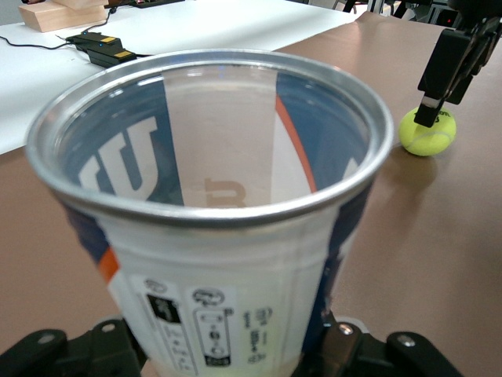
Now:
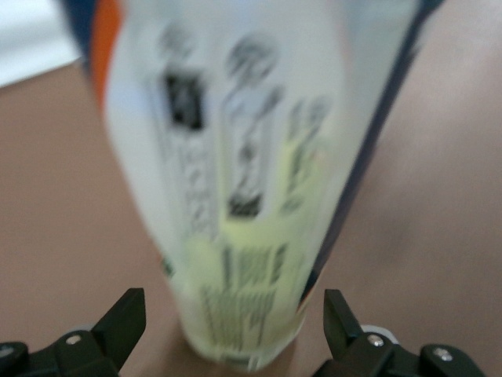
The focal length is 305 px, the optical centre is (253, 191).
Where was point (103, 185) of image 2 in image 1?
hidden
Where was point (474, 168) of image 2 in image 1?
[468, 233]
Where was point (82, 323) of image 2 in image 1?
out of view
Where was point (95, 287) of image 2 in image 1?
hidden
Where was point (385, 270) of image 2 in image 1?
hidden
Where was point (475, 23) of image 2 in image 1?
hidden
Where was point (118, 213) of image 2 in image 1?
hidden
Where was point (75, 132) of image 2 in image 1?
hidden
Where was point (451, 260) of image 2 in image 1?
[445, 335]
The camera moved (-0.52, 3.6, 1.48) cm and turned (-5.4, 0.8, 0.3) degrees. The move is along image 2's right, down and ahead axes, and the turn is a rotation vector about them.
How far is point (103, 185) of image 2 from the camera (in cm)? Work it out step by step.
In image 1: hidden, so can't triangulate
Depth by eye ≈ 27.1 cm
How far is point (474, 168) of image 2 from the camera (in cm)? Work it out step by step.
In image 1: (468, 233)
Lens distortion: small
With the camera's turn undone = (468, 233) rotated by (5.4, -0.8, -0.3) degrees = (460, 203)
Disparity in y = 203 - 168 = 35 px
Pixels from centre = 203 - 191 = 12 px
Depth = (focal length · move down - pixels from centre · move ahead) / disparity = (305 · 3.6 - 12 · 1.48) / 35 = (1098 - 17.76) / 35 = 1080.24 / 35 = 30.9 cm
